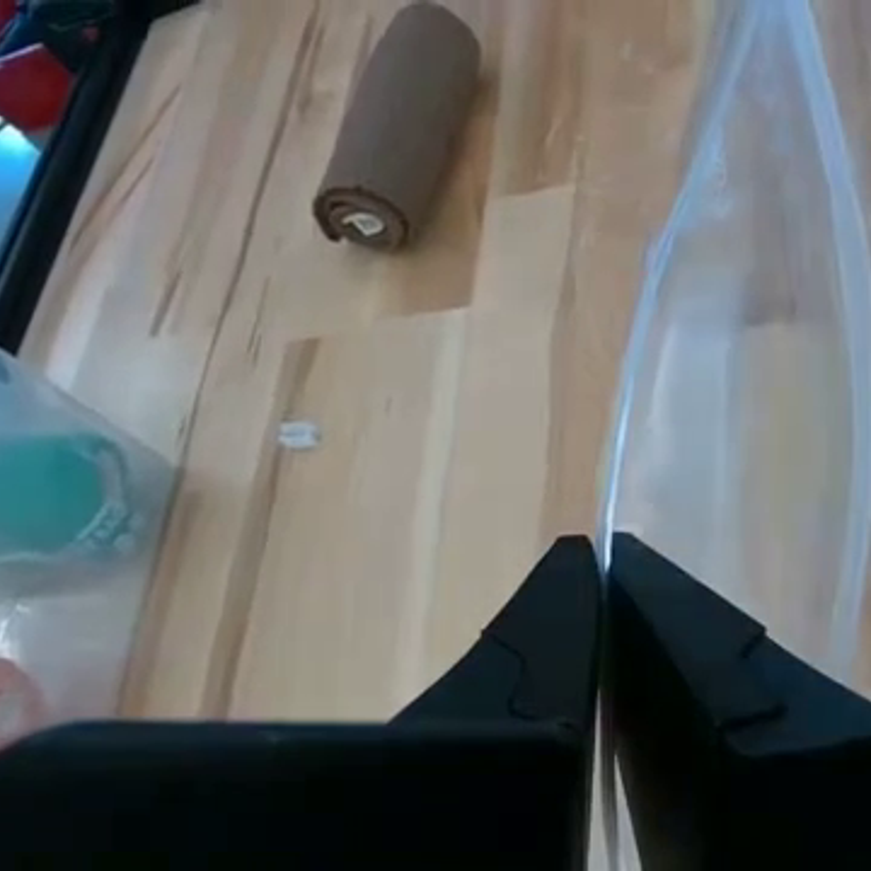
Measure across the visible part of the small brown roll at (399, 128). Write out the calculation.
True size ≈ 4.6 cm
Opposite edges: (350, 109), (453, 149)
Size in the image = √((453 − 350)² + (149 − 109)²) = 110 px
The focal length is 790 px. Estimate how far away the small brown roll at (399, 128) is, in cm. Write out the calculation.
Depth = focal length × true size ÷ size in the image = 790 × 4.6 ÷ 110 = 33.0 cm
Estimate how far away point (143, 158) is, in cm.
45.6
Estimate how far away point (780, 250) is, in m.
0.268
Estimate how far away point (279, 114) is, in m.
0.420
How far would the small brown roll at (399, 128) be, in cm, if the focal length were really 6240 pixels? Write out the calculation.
Depth = focal length × true size ÷ size in the image = 6240 × 4.6 ÷ 110 = 260.9 cm
